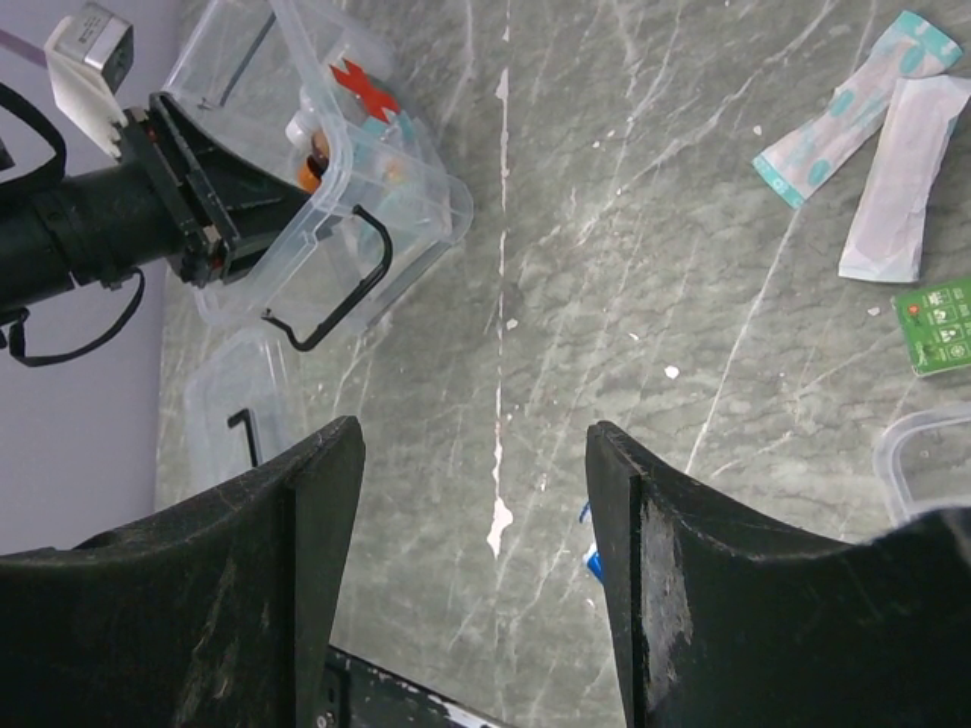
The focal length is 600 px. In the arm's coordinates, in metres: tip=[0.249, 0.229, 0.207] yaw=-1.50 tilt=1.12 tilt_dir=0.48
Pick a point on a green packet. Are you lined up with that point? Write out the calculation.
Green packet: at (935, 314)
Where the gripper would land if lowered vertically: (734, 420)
Offset right in the picture ≈ 0.086 m
Offset up in the picture ≈ 0.043 m
Picture right, in the arm's axes = (cos(yaw), sin(yaw)) = (cos(-1.50), sin(-1.50)) = (0.071, -0.997)
Picture up, in the arm's axes = (-sin(yaw), cos(yaw)) = (0.997, 0.071)
Move = offset right × picture right + offset up × picture up = 0.086 × (0.071, -0.997) + 0.043 × (0.997, 0.071) = (0.049, -0.083) m
Goal = tip + move = (0.249, 0.229) + (0.049, -0.083) = (0.298, 0.146) m
Length of the move = √(0.049² + (-0.083)²) = 0.096 m
Lined up (within 0.02 m)? 0.096 ≥ 0.02, so no
